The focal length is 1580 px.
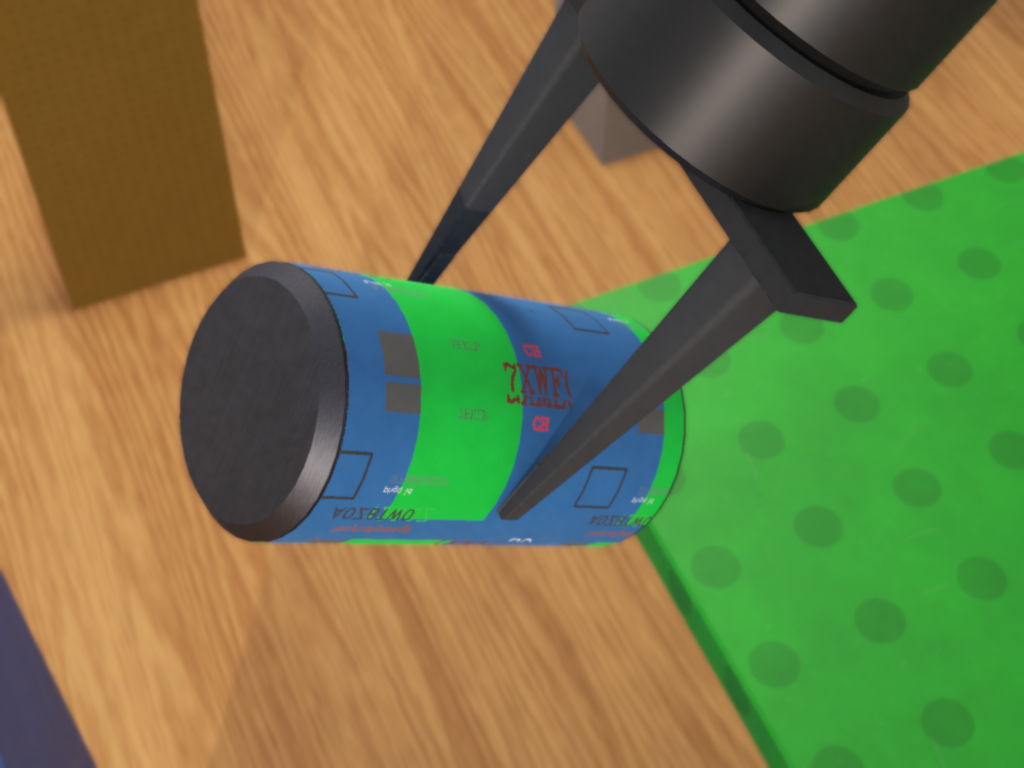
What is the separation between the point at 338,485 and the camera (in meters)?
0.35

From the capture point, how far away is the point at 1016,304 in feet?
2.95

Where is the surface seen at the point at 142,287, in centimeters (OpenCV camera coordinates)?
(-42.1, -11.0, 180.1)

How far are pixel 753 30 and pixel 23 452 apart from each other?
147.9 centimetres

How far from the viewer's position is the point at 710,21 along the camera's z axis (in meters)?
0.31

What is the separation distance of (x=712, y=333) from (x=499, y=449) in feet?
0.22

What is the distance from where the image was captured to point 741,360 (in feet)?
2.87

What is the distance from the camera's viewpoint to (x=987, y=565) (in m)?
0.80

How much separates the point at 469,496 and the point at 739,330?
8.0 centimetres

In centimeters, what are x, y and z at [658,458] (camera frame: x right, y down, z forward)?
(3.9, 2.0, 41.7)

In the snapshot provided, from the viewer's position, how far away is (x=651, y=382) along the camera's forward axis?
350 millimetres

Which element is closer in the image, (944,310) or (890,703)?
(890,703)

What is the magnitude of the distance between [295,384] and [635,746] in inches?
46.37

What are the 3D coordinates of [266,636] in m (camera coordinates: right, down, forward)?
(-0.239, 0.246, 1.538)

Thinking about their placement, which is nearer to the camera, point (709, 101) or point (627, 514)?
point (709, 101)

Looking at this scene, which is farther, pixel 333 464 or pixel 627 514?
pixel 627 514

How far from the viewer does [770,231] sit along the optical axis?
1.083ft

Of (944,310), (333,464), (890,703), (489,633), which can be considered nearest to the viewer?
(333,464)

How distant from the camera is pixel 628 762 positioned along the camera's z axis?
146.0 centimetres

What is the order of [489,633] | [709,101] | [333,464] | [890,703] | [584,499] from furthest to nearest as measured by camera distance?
[489,633] → [890,703] → [584,499] → [333,464] → [709,101]

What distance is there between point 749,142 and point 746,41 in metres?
0.02

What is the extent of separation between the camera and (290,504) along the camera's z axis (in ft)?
1.16

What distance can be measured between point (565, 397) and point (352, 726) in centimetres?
114.5
